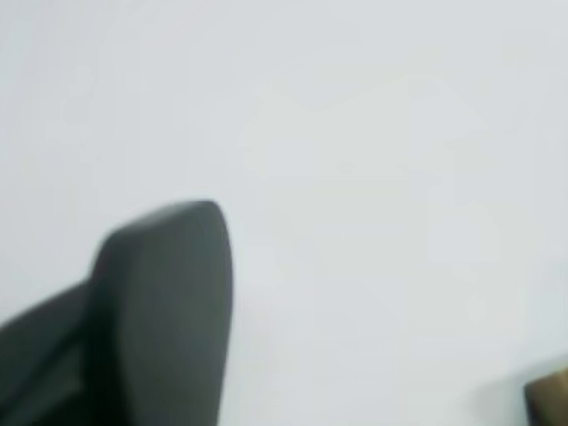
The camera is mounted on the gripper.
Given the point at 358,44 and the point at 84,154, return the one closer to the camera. the point at 358,44
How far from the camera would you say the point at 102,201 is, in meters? 0.293m
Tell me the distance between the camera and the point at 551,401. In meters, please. 0.192m
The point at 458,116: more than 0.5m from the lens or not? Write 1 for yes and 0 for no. 0
